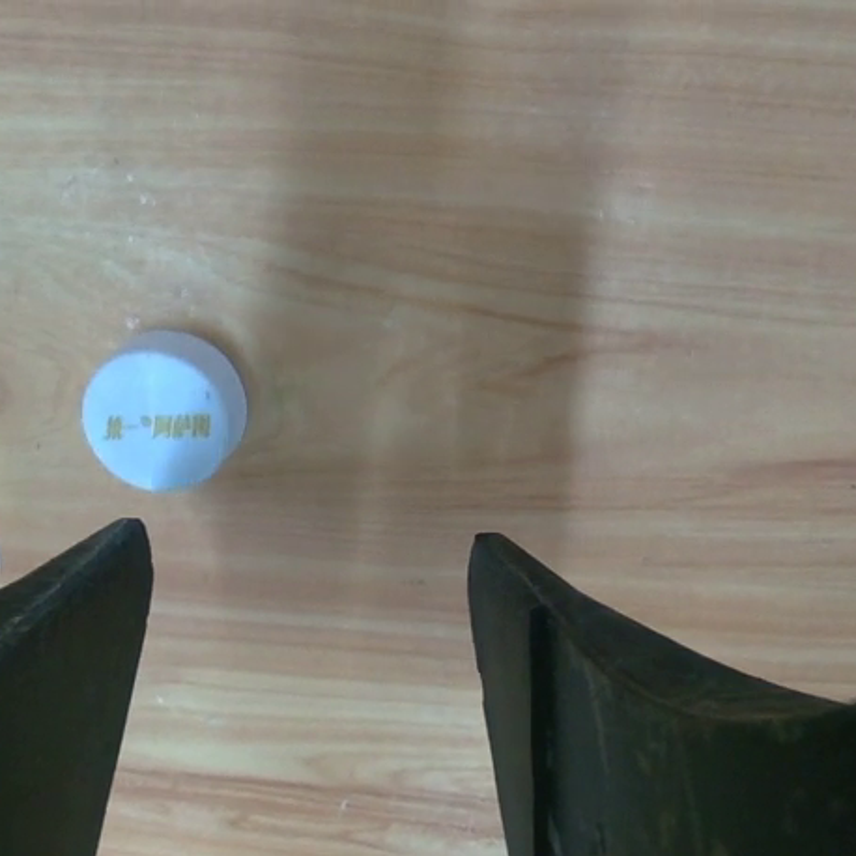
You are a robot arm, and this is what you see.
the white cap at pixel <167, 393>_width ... 3.1 centimetres
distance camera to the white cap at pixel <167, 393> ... 14.7 centimetres
